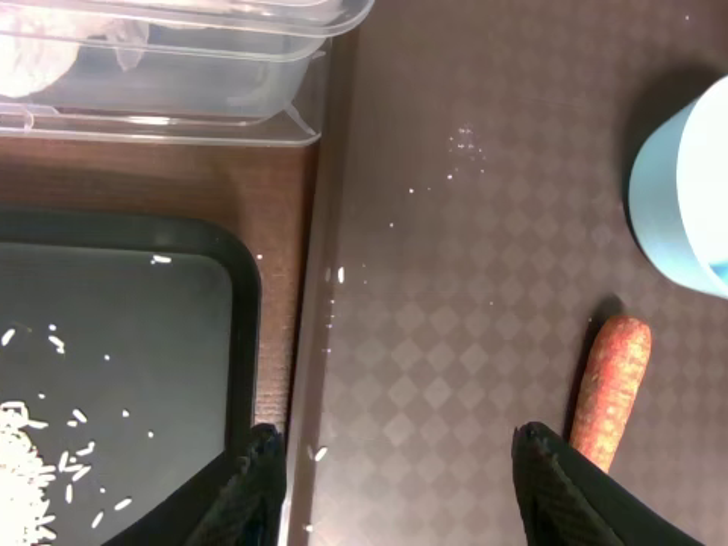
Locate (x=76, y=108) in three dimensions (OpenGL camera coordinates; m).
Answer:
(-0.114, 0.065, -0.201)

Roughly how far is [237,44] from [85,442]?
16.2cm

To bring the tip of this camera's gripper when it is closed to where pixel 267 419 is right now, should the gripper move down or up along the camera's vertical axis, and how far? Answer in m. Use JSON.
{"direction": "down", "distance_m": 0.030}

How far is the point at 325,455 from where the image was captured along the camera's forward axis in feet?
0.731

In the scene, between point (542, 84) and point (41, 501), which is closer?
point (41, 501)

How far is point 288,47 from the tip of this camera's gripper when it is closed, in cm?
12.0

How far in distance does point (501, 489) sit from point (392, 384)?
0.263ft

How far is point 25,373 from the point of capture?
7.73 inches

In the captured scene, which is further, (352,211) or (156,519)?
(352,211)

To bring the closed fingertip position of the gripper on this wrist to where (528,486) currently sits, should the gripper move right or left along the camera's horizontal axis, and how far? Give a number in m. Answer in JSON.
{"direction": "right", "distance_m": 0.023}

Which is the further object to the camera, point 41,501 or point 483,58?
point 483,58

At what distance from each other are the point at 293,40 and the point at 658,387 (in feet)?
0.861

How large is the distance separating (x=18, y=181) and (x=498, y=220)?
20.9 centimetres

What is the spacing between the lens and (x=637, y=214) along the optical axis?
0.258 metres

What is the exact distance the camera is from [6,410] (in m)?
0.194

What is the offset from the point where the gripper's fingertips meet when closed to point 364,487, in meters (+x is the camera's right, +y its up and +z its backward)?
(-0.005, -0.065, -0.132)

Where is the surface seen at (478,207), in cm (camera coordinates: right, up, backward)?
(5.8, 3.3, -24.6)

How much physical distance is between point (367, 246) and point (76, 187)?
122mm

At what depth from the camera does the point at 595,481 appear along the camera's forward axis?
66 mm

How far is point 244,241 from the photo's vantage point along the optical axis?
220mm

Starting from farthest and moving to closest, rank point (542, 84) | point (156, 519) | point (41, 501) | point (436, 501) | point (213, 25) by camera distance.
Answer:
1. point (542, 84)
2. point (436, 501)
3. point (41, 501)
4. point (213, 25)
5. point (156, 519)

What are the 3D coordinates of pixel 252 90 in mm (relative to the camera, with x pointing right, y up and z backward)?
(-48, 80, -218)

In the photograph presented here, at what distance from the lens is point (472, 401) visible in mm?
242

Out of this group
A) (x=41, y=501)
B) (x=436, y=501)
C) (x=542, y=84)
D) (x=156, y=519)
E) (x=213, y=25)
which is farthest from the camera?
(x=542, y=84)

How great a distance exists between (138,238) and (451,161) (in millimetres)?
146

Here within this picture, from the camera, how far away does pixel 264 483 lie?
89 mm

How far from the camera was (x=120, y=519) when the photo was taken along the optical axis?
20.2 centimetres
